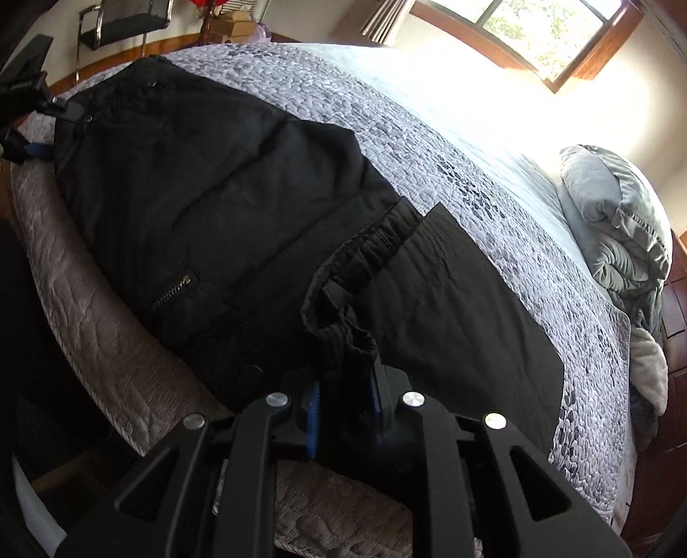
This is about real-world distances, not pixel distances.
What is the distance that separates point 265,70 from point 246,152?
14.75 inches

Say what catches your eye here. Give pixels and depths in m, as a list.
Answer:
- black pants (218, 206): 0.166 m
- bed (496, 241): 0.385 m

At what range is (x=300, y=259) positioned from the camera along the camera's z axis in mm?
173

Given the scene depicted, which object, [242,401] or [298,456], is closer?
[298,456]

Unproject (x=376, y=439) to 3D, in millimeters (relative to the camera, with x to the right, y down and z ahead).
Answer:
(9, 45, 67)

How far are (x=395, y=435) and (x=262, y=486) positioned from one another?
0.04 m

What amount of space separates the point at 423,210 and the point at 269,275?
0.25m

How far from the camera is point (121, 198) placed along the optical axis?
0.14 m

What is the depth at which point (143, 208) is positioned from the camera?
0.469 ft

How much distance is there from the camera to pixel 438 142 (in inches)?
21.93

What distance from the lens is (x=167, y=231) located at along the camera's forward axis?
0.483 feet

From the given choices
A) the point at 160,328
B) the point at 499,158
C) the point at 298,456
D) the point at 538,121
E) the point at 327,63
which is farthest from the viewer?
the point at 538,121

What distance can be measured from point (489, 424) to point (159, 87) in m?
0.37

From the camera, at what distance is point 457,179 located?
467 mm

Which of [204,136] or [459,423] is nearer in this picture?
[459,423]

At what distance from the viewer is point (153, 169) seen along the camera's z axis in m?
0.16

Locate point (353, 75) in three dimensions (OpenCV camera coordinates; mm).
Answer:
(28, -577, 610)

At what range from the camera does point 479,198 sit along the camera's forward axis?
18.35 inches
